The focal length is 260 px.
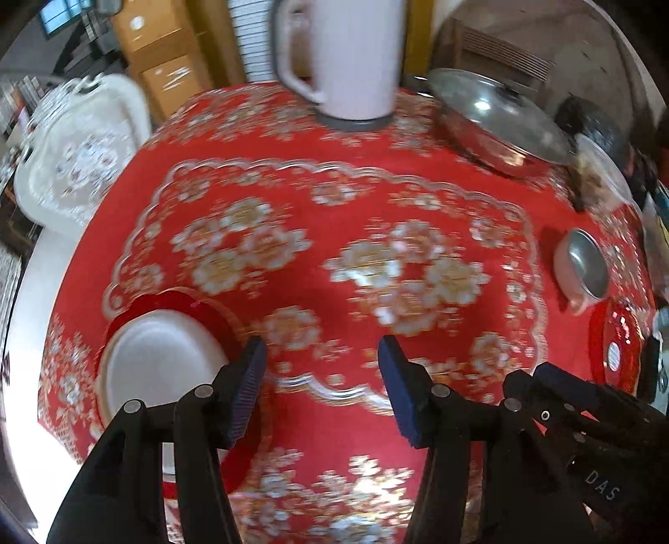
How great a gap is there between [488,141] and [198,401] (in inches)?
15.26

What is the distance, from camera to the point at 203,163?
355mm

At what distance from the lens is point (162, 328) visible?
178 mm

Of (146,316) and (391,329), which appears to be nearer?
(146,316)

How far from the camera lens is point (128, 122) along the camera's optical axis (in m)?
0.497

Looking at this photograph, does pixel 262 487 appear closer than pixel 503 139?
Yes

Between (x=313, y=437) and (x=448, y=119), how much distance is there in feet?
1.409

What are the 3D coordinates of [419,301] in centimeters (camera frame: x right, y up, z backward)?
(9.6, -2.7, -24.2)

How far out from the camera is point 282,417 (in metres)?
0.207

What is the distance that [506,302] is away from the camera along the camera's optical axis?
0.232 m

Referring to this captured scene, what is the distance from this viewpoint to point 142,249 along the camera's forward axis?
0.295 metres

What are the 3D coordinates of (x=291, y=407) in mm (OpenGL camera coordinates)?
(-28, -120, -210)

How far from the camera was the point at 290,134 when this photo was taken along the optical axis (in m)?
0.364

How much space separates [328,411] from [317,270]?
0.138 metres

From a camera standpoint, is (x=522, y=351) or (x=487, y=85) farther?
(x=487, y=85)

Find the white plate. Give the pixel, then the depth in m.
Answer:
(154, 368), 0.174 m

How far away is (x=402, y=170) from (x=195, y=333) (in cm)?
31.0

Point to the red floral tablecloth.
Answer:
(334, 200)

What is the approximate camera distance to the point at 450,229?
10.78 inches

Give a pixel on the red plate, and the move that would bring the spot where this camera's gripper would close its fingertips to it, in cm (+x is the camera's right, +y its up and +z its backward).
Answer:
(208, 309), offset (-9.5, 0.5, -7.0)
